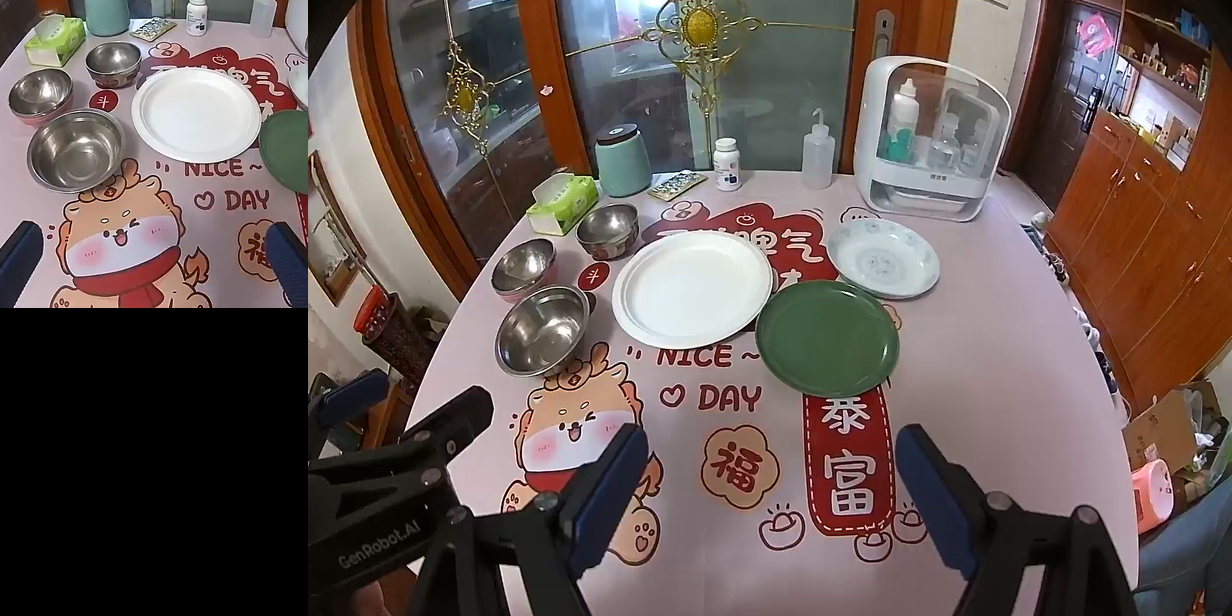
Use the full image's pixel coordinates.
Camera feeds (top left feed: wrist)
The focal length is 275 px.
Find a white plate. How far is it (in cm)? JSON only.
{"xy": [196, 114], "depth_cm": 48.4}
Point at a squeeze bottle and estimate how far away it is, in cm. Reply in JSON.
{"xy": [263, 11], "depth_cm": 58.9}
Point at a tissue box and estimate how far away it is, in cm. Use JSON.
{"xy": [56, 40], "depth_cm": 56.6}
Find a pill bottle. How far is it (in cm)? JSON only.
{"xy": [197, 15], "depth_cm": 59.8}
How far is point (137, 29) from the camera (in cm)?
66.6
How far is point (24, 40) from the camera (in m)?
0.69
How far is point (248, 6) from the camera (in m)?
0.69
